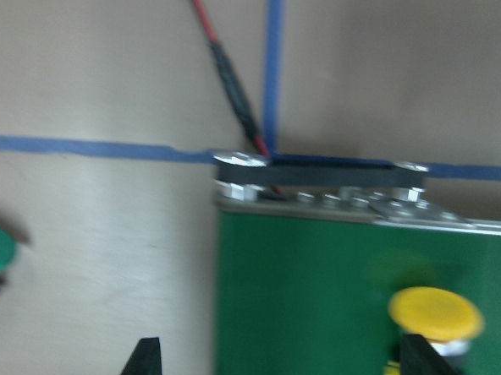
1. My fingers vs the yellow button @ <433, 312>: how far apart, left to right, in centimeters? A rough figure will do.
right: 9 centimetres
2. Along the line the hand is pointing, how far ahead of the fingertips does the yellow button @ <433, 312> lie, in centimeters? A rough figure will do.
roughly 5 centimetres
